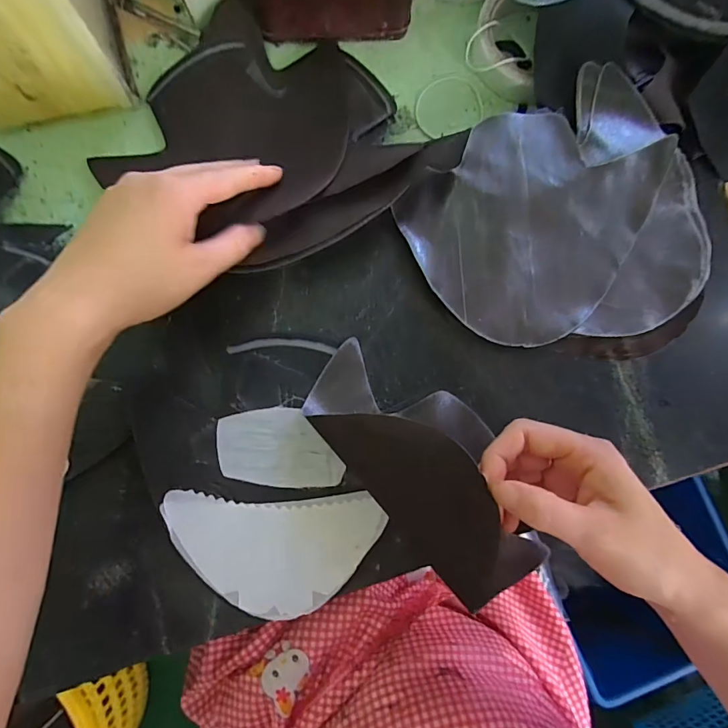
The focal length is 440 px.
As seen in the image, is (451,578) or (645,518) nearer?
(645,518)

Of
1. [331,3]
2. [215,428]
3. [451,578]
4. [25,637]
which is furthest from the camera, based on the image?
[331,3]

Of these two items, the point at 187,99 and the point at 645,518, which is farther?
the point at 187,99

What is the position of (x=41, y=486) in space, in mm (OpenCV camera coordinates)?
(-157, 60, 214)

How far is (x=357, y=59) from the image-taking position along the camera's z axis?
366 mm

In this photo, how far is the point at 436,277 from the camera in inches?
12.30

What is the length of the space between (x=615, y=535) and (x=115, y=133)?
0.451 meters

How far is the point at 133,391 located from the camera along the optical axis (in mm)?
308

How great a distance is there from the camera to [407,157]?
0.990 feet

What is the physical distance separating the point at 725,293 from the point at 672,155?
0.348ft

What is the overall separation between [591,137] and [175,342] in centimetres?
33.6

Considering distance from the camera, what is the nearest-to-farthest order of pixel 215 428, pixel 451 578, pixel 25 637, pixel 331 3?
pixel 25 637 < pixel 451 578 < pixel 215 428 < pixel 331 3

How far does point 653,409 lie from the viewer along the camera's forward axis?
0.313 metres

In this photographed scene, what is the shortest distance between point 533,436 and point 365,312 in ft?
0.475

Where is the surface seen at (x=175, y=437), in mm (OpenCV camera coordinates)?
(-130, 51, 303)

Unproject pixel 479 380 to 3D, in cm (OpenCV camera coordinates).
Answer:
(8.4, 1.2, 31.5)

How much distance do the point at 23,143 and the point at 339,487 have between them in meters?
0.372

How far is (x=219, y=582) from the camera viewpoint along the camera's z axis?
0.968 ft

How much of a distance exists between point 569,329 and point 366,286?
0.484ft

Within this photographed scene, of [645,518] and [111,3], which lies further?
[111,3]

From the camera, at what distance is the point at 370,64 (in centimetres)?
36.7

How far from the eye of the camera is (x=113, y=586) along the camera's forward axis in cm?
29.8

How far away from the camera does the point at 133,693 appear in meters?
0.908
